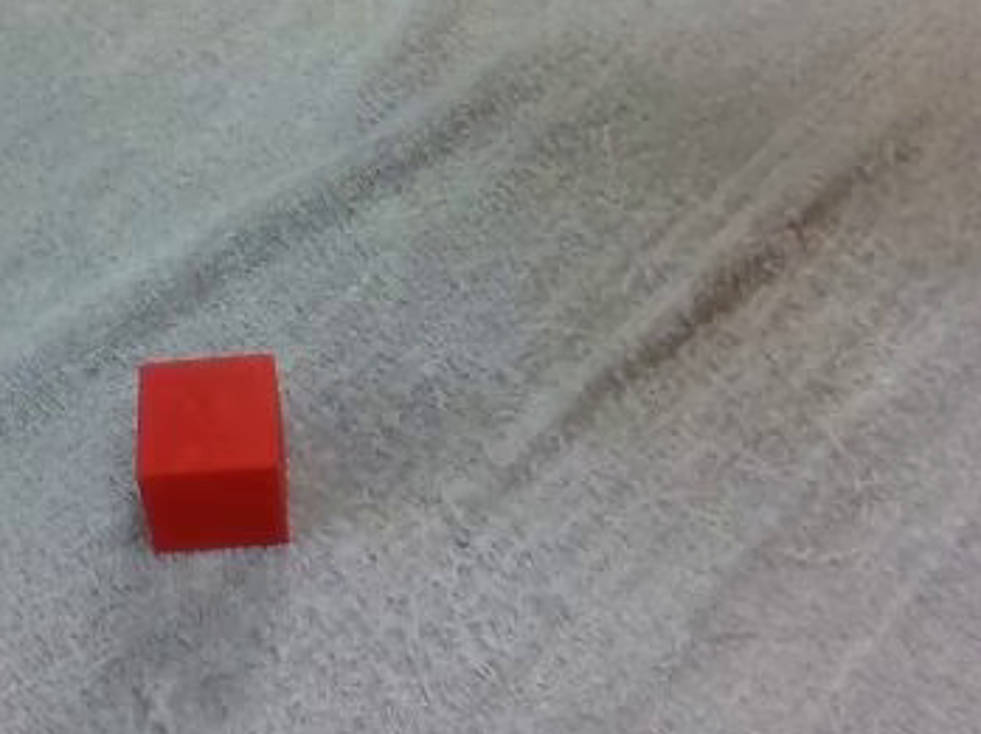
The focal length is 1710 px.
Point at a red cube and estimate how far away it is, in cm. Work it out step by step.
Location: (206, 411)
Edges: (204, 361), (217, 546)
Size in the image = sqrt((217 - 204)^2 + (546 - 361)^2) = 185 px
Real size ≈ 5.2 cm
Depth = focal length * real size / size in the image = 1710 * 5.2 / 185 = 48.1 cm
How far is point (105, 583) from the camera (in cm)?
48.3
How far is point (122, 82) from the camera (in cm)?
63.6
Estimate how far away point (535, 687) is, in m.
0.450
